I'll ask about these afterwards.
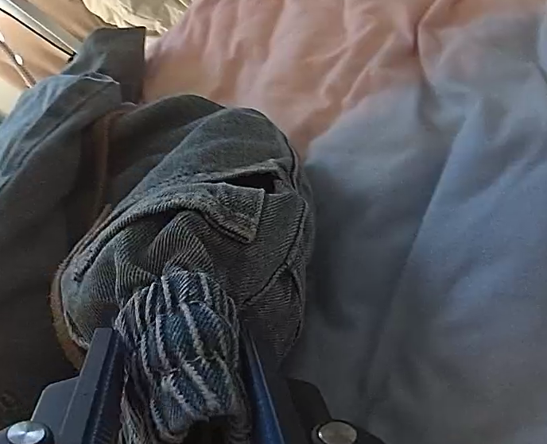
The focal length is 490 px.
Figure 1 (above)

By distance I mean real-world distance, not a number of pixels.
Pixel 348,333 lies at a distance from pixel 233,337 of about 9.8 cm.
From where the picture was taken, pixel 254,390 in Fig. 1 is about 9.5 cm away.
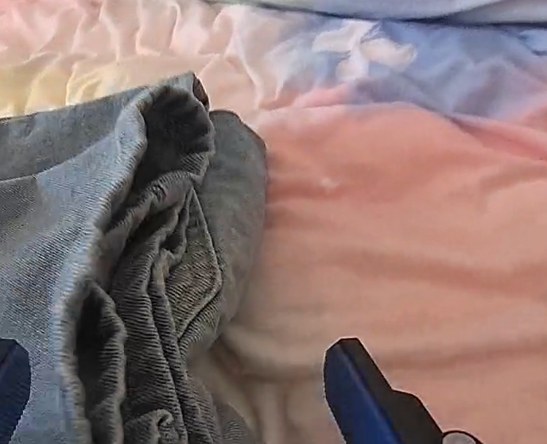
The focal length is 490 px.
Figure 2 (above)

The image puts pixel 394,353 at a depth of 18.5 cm.
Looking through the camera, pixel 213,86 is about 31.7 cm away.
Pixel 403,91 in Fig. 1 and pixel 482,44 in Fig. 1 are 5.1 cm apart.
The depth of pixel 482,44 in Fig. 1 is 22.6 cm.
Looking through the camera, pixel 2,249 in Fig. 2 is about 18.3 cm away.
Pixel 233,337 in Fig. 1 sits 11.1 cm from the camera.
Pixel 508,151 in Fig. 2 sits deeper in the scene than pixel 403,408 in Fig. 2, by 15.6 cm.
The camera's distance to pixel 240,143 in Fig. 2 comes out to 21.4 cm.
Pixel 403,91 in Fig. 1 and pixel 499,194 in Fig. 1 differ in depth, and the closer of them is pixel 499,194 in Fig. 1.
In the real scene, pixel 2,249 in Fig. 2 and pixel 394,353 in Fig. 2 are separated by 16.8 cm, point to point.
